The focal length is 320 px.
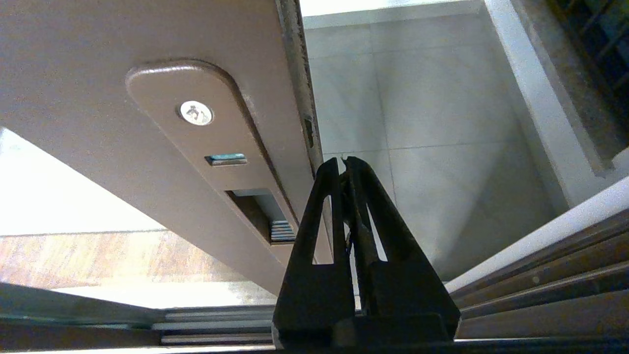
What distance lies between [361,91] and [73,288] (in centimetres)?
149.6

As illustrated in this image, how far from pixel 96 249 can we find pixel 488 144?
1714 mm

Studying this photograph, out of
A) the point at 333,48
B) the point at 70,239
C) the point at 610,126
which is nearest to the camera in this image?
the point at 610,126

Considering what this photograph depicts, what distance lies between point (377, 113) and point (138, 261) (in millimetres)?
1224

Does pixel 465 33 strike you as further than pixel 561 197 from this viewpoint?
Yes

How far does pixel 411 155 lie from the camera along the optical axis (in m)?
1.379

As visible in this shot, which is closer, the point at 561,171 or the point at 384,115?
the point at 561,171

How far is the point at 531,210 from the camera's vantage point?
3.951ft

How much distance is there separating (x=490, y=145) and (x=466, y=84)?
34.6cm

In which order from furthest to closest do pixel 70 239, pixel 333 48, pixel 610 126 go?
pixel 333 48, pixel 70 239, pixel 610 126

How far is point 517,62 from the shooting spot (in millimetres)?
1438

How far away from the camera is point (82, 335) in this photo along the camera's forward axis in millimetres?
801

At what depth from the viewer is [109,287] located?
1.232 meters

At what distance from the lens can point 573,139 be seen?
1.060m

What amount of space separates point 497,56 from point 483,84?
199 mm

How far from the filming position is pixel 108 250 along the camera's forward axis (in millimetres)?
1299

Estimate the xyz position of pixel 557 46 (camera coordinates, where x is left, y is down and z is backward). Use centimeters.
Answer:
(-89.9, -49.1, -116.5)

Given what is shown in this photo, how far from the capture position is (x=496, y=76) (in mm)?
1501

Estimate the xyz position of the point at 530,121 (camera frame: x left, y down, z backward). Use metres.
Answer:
(-0.935, -0.246, -1.368)

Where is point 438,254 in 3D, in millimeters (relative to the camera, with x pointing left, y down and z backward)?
(-457, 286, -1177)

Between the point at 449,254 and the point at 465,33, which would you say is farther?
the point at 465,33

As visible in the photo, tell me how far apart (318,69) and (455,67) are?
2.250ft

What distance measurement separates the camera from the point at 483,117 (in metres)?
1.414
